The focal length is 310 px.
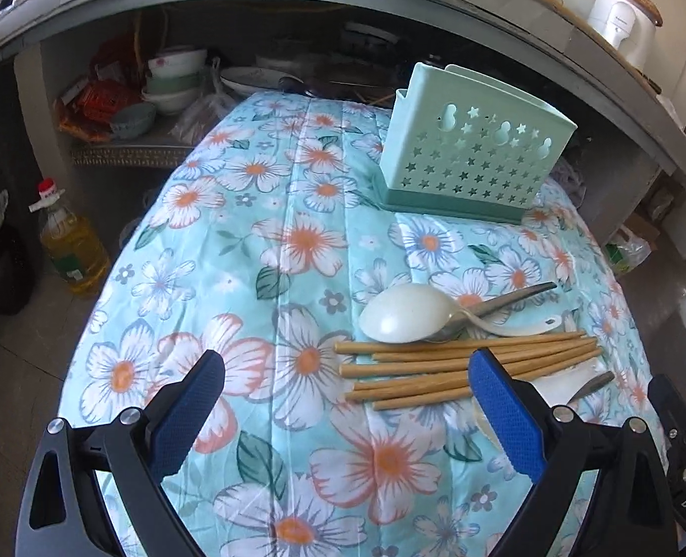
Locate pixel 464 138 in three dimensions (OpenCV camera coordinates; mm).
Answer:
(105, -121, 231)

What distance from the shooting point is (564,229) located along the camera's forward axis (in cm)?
32.7

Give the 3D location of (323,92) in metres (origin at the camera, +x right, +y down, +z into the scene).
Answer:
(-0.034, -0.305, 0.436)

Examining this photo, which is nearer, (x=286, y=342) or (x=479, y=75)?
(x=286, y=342)

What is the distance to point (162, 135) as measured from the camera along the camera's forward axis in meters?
0.511

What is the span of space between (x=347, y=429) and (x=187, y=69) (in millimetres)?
751

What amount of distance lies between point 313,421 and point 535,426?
0.109 metres

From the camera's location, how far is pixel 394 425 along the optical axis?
0.150 metres

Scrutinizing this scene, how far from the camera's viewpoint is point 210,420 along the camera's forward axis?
13.3 centimetres

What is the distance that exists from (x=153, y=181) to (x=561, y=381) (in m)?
1.149

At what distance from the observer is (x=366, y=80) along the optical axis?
21.94 inches

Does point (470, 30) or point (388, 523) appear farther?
point (470, 30)

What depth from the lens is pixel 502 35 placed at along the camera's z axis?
0.954 ft

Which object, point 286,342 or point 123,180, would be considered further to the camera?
point 123,180

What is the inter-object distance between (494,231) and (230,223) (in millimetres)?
240

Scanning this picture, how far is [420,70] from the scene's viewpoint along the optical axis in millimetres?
182

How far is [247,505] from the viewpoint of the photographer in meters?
0.110
